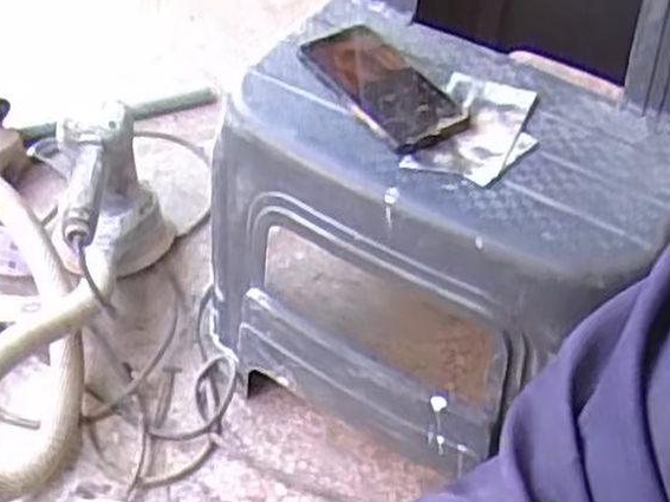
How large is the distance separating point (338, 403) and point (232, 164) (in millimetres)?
240

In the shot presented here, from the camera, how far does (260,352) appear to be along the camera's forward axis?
0.914 metres

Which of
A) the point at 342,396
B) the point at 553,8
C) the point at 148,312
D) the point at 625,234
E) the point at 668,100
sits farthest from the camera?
the point at 553,8

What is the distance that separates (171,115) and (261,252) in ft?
1.652

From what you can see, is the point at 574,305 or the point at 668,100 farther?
the point at 668,100

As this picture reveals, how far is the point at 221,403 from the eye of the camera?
97.7 centimetres

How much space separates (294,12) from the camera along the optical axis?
154.5cm

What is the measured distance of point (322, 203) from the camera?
2.533 ft

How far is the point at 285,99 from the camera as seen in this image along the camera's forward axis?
811 millimetres

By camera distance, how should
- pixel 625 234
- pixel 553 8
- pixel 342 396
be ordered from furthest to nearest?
pixel 553 8 → pixel 342 396 → pixel 625 234

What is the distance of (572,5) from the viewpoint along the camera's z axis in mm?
1326

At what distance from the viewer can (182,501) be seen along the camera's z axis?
0.912 m

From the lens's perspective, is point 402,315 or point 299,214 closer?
point 299,214

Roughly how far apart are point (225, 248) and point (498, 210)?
0.297 meters

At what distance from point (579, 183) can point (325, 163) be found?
20.3 cm

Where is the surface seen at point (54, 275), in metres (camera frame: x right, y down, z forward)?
(-0.305, 0.027, 1.042)

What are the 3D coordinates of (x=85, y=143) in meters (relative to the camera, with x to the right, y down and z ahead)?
(-0.261, -0.113, 0.997)

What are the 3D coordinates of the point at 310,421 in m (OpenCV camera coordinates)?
(-0.025, 0.174, 0.970)

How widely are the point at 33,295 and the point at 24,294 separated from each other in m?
0.046

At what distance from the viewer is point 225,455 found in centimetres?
94.4

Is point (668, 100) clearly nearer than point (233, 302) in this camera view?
Yes

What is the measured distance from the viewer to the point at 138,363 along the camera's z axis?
1029 mm

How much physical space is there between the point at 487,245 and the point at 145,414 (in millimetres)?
444
